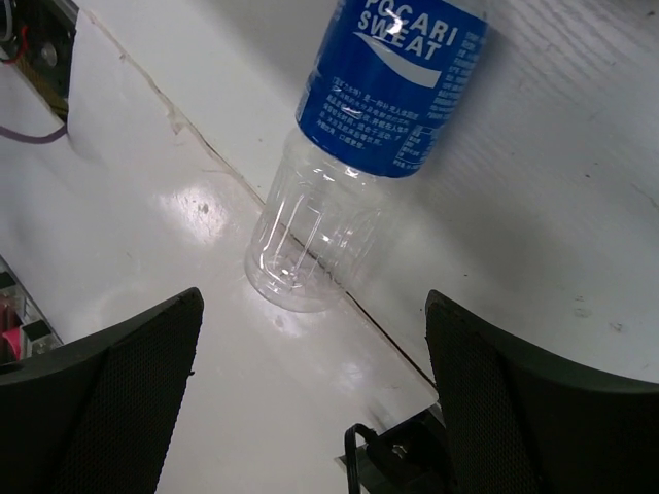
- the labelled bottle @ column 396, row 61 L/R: right
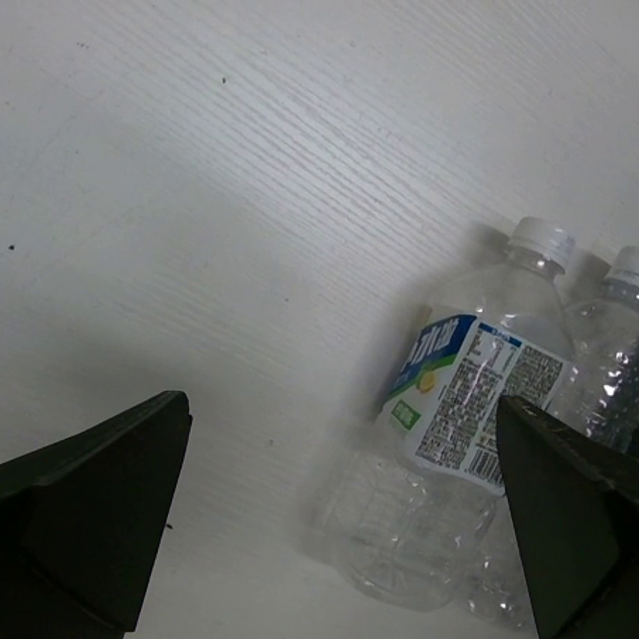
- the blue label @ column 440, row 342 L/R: right
